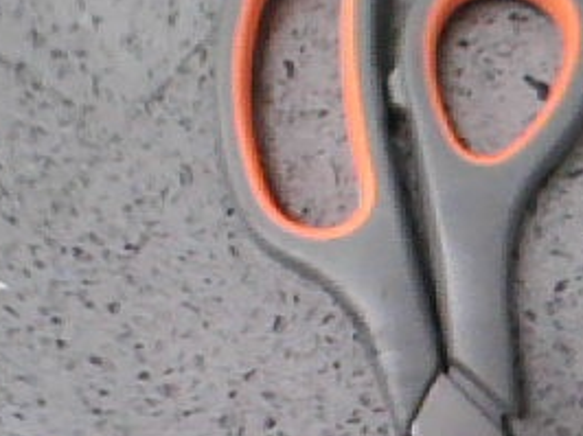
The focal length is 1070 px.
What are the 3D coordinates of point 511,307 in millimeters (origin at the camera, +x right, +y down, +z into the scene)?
(41, 17, 198)

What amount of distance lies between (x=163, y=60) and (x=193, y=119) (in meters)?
0.01

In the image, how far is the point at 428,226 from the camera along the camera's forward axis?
0.20 metres

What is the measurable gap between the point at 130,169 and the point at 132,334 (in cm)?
3.4

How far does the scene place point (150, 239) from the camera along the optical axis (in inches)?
8.43

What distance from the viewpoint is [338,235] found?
0.20m

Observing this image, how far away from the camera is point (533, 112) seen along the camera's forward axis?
21.7 cm

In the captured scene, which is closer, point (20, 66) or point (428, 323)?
point (428, 323)

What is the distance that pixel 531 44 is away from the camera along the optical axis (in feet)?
0.73

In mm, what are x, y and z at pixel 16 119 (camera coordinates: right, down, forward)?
(-57, -20, 225)

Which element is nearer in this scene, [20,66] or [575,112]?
[575,112]

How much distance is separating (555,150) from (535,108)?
16 millimetres

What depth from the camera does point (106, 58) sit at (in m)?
0.23

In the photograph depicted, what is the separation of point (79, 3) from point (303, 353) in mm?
90

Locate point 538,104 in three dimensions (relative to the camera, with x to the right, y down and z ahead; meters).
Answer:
(0.050, -0.023, 0.218)

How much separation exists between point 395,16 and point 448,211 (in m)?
0.05

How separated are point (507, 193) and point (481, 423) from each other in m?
0.04

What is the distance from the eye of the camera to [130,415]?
203 millimetres

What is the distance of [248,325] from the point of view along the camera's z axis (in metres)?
0.21

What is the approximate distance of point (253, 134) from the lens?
0.697 ft

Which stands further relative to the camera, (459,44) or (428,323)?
(459,44)
